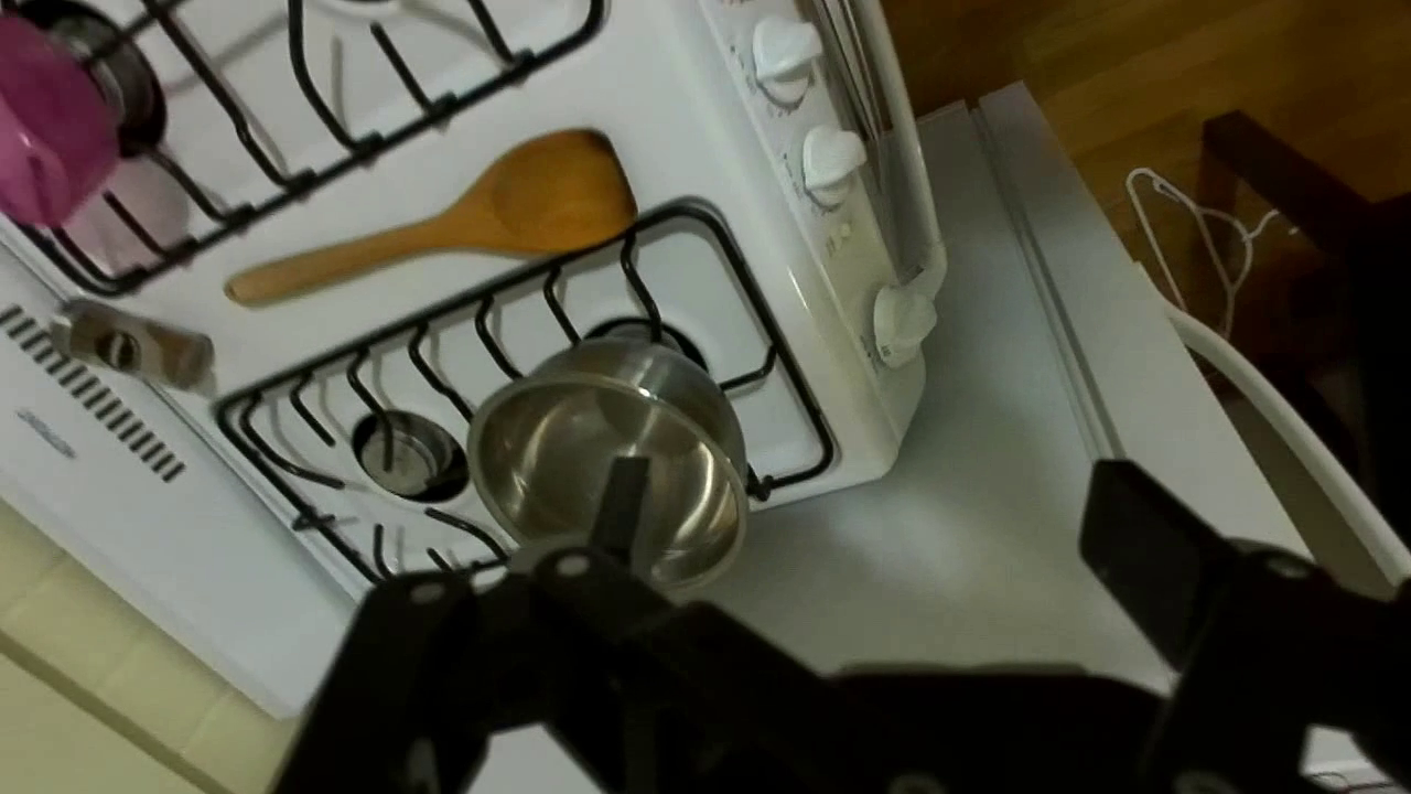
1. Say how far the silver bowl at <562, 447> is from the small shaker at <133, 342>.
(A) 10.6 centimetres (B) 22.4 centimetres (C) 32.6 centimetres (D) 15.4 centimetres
(C)
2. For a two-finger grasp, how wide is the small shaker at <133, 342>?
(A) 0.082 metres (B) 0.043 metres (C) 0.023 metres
(B)
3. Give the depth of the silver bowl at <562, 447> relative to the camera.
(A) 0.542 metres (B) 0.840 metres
(A)
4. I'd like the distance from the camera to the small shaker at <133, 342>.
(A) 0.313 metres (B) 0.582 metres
(B)
